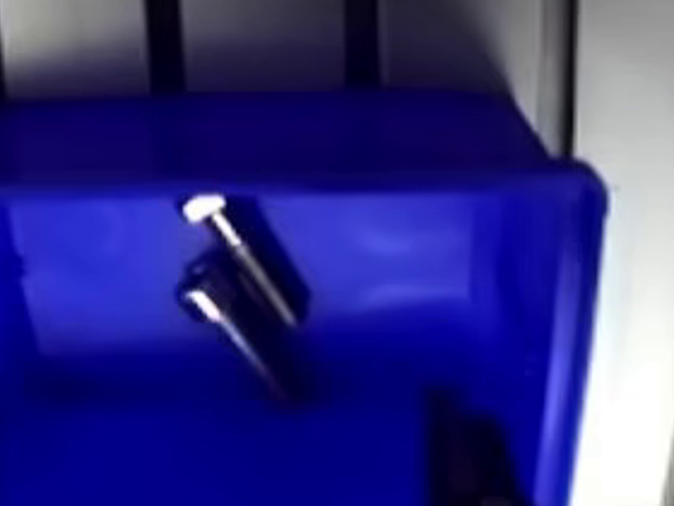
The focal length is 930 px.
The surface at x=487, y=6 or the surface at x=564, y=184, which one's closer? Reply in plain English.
Of the surface at x=564, y=184 and the surface at x=487, y=6, the lower depth value goes to the surface at x=564, y=184.
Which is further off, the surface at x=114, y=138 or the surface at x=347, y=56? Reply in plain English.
Of the surface at x=114, y=138 and the surface at x=347, y=56, the camera is farther from the surface at x=347, y=56.
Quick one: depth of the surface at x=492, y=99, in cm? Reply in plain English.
The camera is separated from the surface at x=492, y=99 by 22.2 centimetres.
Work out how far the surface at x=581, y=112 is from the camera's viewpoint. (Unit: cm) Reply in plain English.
The surface at x=581, y=112 lies at roughly 23.3 centimetres from the camera.
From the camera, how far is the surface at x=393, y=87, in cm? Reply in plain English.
The surface at x=393, y=87 appears at a camera distance of 23.0 centimetres.
